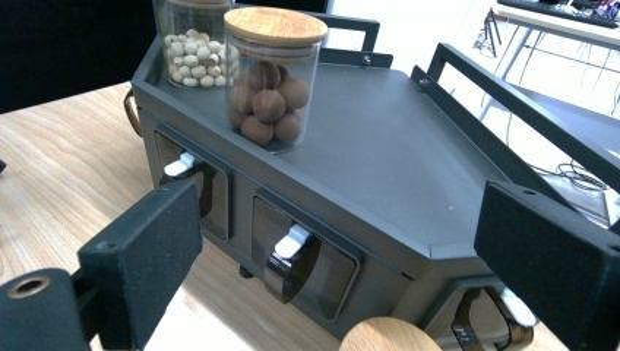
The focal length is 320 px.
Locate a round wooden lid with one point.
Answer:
(391, 337)

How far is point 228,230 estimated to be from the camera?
234 millimetres

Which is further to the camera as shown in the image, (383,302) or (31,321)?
(383,302)

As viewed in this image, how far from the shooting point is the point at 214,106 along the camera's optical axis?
0.254 metres

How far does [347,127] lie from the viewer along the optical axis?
260 mm

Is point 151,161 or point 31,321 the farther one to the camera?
point 151,161

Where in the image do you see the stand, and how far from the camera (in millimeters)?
(417, 146), 252 millimeters

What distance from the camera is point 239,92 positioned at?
0.194m

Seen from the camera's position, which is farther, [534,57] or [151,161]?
[534,57]

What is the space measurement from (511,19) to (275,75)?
1471 millimetres

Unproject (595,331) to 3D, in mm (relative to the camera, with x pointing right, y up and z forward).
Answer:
(56, -31, 62)

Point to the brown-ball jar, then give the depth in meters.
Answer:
(271,81), 0.185 meters

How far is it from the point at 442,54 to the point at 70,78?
4.125ft

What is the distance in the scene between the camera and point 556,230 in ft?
0.227

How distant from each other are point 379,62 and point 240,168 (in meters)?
0.256

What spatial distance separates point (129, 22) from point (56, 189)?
1.136m

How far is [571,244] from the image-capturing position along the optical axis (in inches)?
2.59

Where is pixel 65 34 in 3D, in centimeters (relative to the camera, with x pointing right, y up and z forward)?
(-79.2, 45.9, 102.3)

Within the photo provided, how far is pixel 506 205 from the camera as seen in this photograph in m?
0.084

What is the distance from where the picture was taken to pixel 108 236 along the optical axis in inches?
2.51
